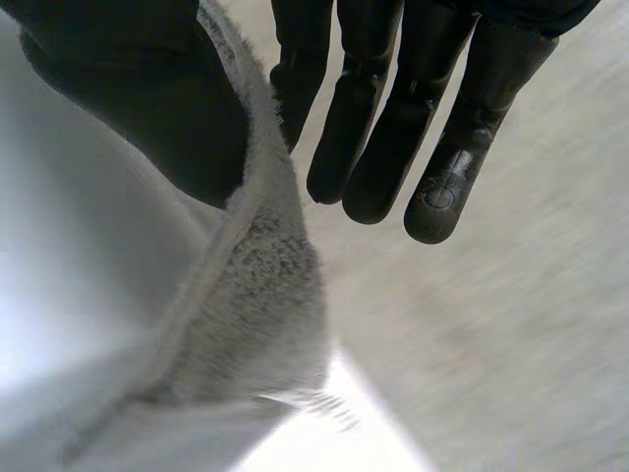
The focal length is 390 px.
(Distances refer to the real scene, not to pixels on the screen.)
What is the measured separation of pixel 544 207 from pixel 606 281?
4.68 inches

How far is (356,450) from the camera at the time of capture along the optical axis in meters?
0.485

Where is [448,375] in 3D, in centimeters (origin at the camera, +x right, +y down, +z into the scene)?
(19.7, 20.3, 55.1)

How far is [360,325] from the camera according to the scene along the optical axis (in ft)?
1.935

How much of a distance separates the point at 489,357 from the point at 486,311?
64mm

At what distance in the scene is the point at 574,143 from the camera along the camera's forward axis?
50.1 cm

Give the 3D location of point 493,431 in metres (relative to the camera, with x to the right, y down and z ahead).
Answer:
(0.254, 0.275, 0.533)

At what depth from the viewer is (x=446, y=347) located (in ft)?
1.809

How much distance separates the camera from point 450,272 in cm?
54.9

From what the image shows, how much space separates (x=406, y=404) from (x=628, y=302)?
320 millimetres

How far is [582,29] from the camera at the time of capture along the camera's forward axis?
1.634ft

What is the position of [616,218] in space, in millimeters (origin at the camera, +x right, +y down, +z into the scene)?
(388, -18, 487)

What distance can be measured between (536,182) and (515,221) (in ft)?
0.191

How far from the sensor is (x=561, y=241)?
50.6 cm

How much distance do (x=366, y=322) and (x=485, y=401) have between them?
0.195 m

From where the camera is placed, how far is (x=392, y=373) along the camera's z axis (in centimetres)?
57.5

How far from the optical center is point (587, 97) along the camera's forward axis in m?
0.496

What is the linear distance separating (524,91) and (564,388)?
1.311 ft
